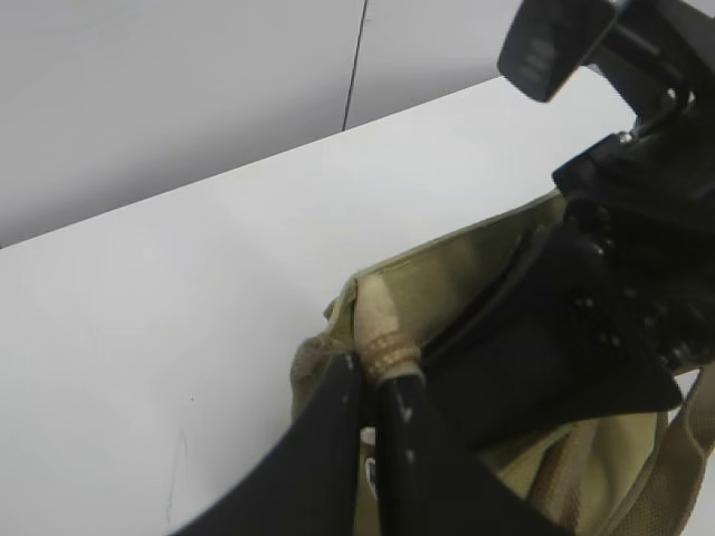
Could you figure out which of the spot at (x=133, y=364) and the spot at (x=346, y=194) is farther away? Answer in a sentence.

The spot at (x=346, y=194) is more distant.

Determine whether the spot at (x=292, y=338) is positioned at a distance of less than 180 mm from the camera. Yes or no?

no

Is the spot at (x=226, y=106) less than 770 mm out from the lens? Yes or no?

yes

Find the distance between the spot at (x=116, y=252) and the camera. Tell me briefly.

447 mm or so.

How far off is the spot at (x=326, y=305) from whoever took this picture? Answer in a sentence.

The depth is 445 mm.

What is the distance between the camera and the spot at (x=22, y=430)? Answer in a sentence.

I'd say 338 mm.

